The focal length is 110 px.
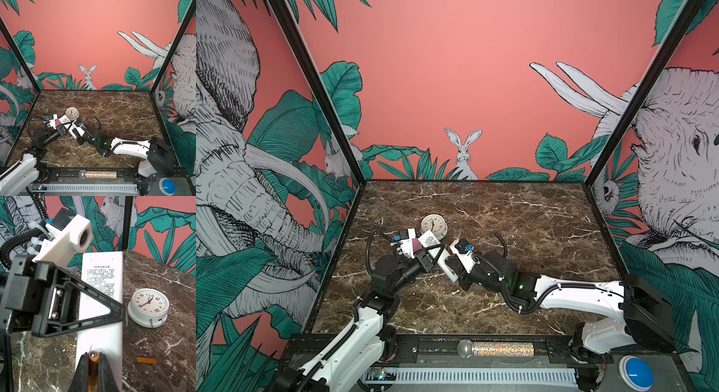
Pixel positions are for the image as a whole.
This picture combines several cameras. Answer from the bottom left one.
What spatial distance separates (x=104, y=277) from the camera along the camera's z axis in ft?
0.41

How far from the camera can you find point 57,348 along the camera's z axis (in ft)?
0.99

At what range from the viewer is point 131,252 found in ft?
2.24

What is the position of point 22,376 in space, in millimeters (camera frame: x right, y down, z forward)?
(-189, 193, 257)

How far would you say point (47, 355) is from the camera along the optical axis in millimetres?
289

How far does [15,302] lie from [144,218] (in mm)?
704

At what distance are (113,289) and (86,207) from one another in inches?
21.11

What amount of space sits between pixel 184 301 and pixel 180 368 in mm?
221

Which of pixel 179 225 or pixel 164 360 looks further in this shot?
pixel 179 225

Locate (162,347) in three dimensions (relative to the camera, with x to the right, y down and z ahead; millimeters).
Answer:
(167, 130, 292)

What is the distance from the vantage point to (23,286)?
0.280 ft

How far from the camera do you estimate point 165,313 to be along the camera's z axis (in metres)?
0.31

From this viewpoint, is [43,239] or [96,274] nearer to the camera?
[96,274]

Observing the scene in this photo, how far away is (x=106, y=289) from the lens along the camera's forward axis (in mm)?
123

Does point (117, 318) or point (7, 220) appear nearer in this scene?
point (117, 318)

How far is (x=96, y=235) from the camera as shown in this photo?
60.9 cm

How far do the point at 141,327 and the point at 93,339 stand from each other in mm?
263

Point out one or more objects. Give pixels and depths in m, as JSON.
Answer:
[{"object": "white clock", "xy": [148, 306], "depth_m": 0.331}, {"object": "remote control", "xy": [102, 338], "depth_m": 0.111}, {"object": "orange battery", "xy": [93, 369], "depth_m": 0.084}, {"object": "marble tabletop", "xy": [191, 340], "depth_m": 0.301}]
